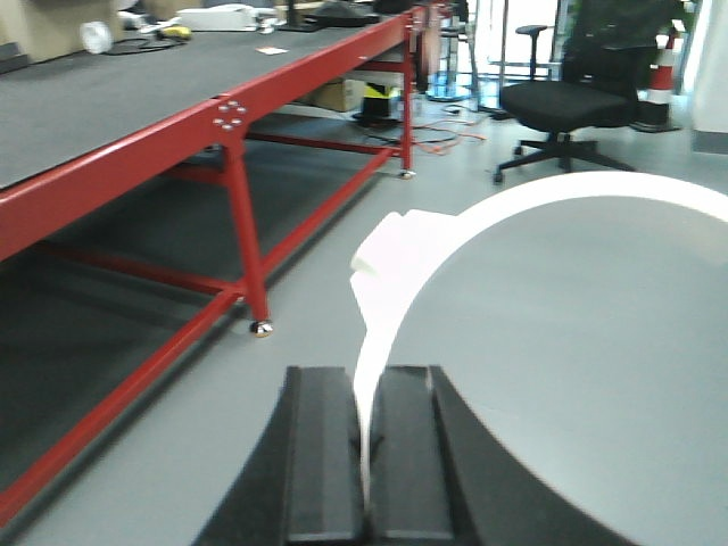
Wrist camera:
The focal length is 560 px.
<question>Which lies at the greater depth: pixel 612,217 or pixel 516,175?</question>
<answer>Pixel 516,175 is further away.</answer>
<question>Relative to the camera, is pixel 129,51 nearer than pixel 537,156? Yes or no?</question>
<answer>yes</answer>
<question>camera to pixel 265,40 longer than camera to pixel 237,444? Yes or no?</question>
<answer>yes</answer>
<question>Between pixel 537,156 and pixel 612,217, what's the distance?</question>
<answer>Looks like 2.87 m.</answer>
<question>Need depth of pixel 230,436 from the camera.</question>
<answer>Roughly 1.51 m from the viewpoint.</answer>
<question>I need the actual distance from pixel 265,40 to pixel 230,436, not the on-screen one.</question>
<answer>That's roughly 1.29 m.</answer>
